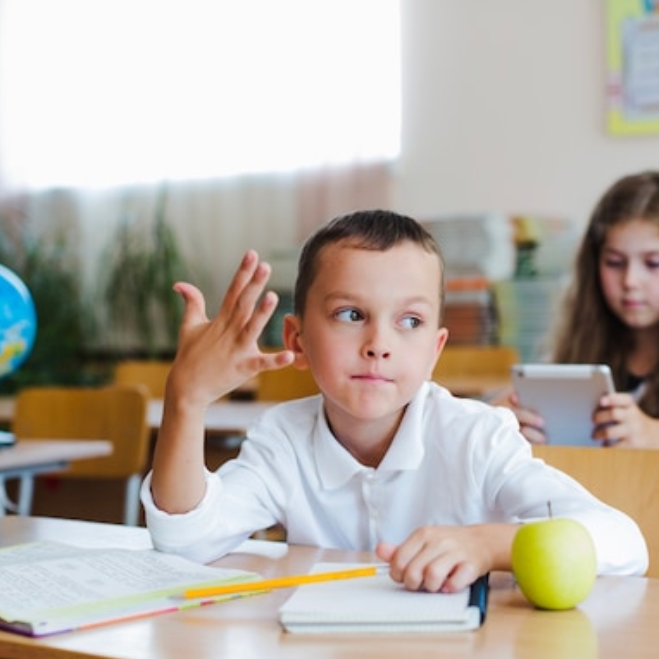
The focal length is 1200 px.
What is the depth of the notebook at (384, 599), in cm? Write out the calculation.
Opposite edges: (279, 608), (486, 608)
True size across the view ≈ 17.6 cm
Size in pixels = 486 - 279 = 207 px
Distance = focal length · true size / size in pixels = 1200 · 17.6 / 207 = 102.0 cm
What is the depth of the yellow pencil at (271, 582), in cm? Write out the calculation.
Opposite edges: (182, 595), (382, 569)
True size across the view ≈ 19.6 cm
Size in pixels = √((382 - 182)² + (595 - 569)²) = 202 px
Distance = focal length · true size / size in pixels = 1200 · 19.6 / 202 = 116.4 cm
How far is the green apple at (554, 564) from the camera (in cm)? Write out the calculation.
Opposite edges: (554, 518), (554, 610)
True size across the view ≈ 8.2 cm
Size in pixels = 610 - 518 = 92 px
Distance = focal length · true size / size in pixels = 1200 · 8.2 / 92 = 107.0 cm
